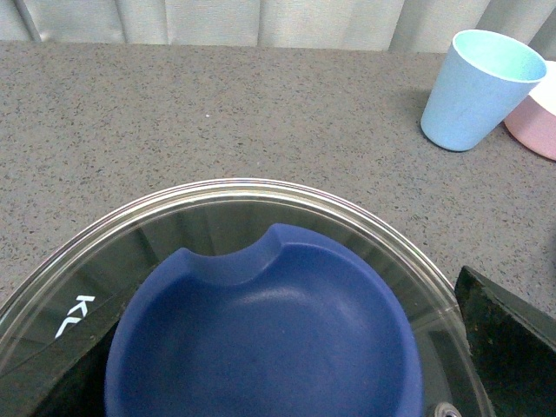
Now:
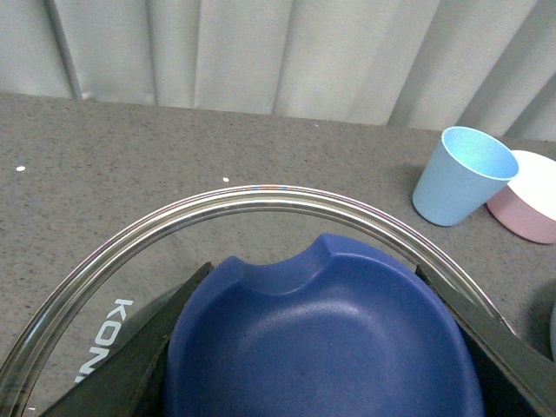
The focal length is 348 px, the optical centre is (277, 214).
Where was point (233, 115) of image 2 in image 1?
[213, 48]
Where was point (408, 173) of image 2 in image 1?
[415, 98]
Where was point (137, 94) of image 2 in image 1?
[102, 31]
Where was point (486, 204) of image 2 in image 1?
[504, 124]
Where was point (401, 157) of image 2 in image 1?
[406, 82]
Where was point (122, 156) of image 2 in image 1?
[89, 98]
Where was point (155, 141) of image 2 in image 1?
[125, 80]
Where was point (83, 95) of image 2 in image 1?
[42, 37]
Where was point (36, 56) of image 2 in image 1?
out of view
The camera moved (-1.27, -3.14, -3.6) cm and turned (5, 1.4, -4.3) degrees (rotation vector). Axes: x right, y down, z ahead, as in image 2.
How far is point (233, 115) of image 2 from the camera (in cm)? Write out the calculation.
Match in image 1: (213, 48)
Lens distortion: small
With the camera's turn undone = (213, 48) rotated by (-5, -1.4, 4.3) degrees = (218, 79)
Parallax in y = 79 - 115 = -36 px
Pixels from centre = 79 - 214 = -135 px
Depth = (focal length * move down - pixels from centre * move ahead) / parallax = (348 * (-3.14) - (-135) * (-3.6)) / (-36) = (-1092.72 - 486) / (-36) = -1578.72 / (-36) = 43.9 cm
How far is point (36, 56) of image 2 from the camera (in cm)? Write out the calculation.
Match in image 1: out of view, so can't triangulate
Estimated depth: about 35.3 cm
